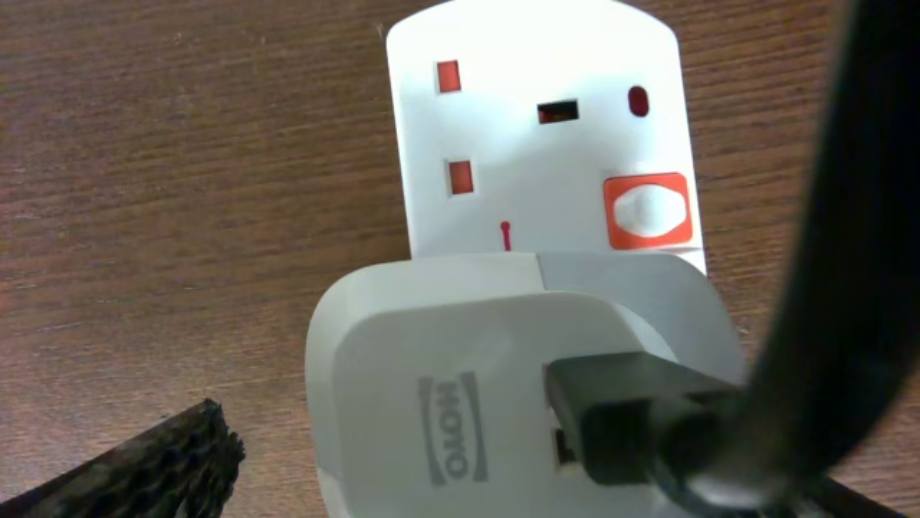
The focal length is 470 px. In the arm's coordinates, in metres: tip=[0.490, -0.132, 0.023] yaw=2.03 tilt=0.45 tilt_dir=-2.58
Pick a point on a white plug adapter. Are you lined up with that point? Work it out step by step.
White plug adapter: at (541, 110)
Going straight down, the gripper lands at: (454, 428)
Gap right in the image ~ 0.018 m
Gap up in the image ~ 0.069 m
Image right, in the arm's axes = (cos(yaw), sin(yaw)) = (cos(2.03), sin(2.03)) = (-0.443, 0.896)
Image up, in the arm's axes = (-sin(yaw), cos(yaw)) = (-0.896, -0.443)
Move = gap right * image right + gap up * image up = 0.018 * (-0.443, 0.896) + 0.069 * (-0.896, -0.443) = (-0.070, -0.014) m
New position = tip + move = (0.490, -0.132) + (-0.070, -0.014) = (0.420, -0.146) m
Distance to move = sqrt((-0.070)**2 + (-0.014)**2) = 0.071 m
Lined up (within 0.02 m)? 0.071 >= 0.02, so no
